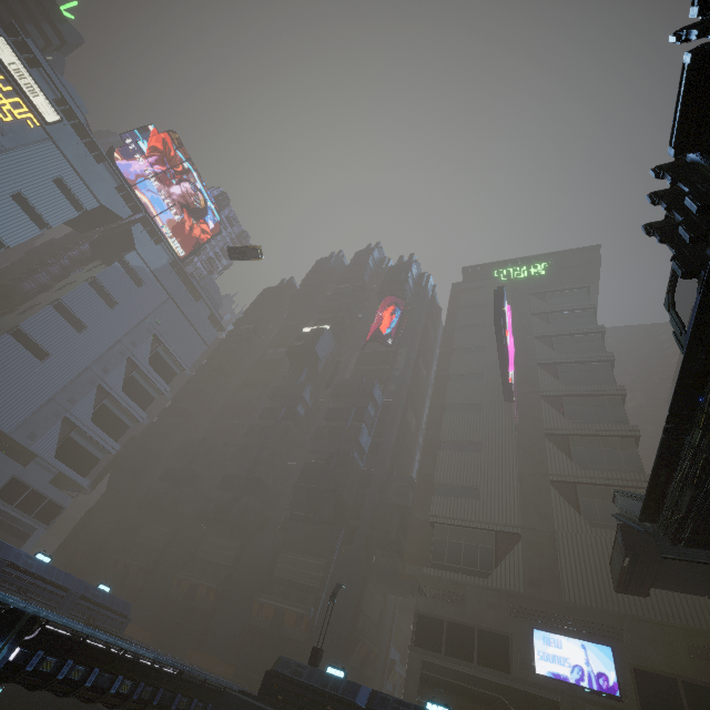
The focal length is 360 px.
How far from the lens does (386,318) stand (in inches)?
2749

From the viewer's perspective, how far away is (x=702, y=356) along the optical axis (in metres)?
8.66

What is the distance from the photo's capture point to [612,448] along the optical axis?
38094 millimetres

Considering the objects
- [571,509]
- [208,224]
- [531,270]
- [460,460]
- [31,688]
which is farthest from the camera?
[208,224]

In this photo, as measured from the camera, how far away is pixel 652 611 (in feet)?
89.7

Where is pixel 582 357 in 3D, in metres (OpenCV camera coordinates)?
(30.64, 0.37, 47.72)

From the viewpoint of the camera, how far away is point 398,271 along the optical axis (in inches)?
2963

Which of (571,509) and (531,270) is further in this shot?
(531,270)

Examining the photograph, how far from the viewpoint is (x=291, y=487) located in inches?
1877

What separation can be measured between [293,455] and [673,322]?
48.0 meters

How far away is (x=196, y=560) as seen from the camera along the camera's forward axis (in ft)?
145

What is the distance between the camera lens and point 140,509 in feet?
162

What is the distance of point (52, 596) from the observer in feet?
81.3

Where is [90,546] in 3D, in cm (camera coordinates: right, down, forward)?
(-3708, 2682, 4975)

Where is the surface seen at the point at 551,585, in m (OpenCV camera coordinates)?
(16.97, 19.84, 30.59)

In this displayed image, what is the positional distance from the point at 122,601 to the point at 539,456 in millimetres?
42063

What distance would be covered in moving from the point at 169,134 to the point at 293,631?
7944cm

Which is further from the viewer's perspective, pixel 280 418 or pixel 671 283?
pixel 280 418

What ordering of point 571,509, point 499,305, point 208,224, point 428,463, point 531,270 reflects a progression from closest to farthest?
point 571,509
point 499,305
point 428,463
point 531,270
point 208,224

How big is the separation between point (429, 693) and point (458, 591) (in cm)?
846

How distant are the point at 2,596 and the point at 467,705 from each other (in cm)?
3104

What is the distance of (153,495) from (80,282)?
1296 inches

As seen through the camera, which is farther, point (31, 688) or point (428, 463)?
point (428, 463)
